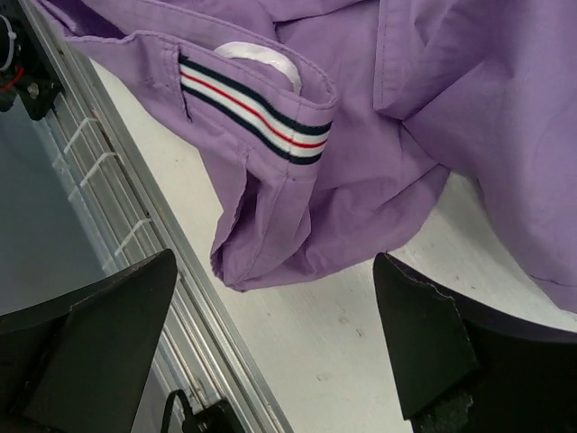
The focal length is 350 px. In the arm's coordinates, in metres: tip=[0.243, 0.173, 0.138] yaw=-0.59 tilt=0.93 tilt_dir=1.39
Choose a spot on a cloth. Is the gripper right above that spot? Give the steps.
Cloth: at (327, 173)
Spot straight below the gripper: (356, 237)
Offset right in the image ≈ -0.019 m
Offset up in the image ≈ 0.045 m
Image right, in the arm's axes = (cos(yaw), sin(yaw)) = (cos(-0.59), sin(-0.59)) = (0.831, -0.556)
Image up, in the arm's axes = (-sin(yaw), cos(yaw)) = (0.556, 0.831)
Move = offset right * image right + offset up * image up = -0.019 * (0.831, -0.556) + 0.045 * (0.556, 0.831) = (0.009, 0.048) m
Goal = tip + move = (0.243, 0.173) + (0.009, 0.048) = (0.252, 0.221) m
Distance to move = sqrt(0.009^2 + 0.048^2) = 0.049 m
Lined up (within 0.02 m)? 0.049 >= 0.02, so no
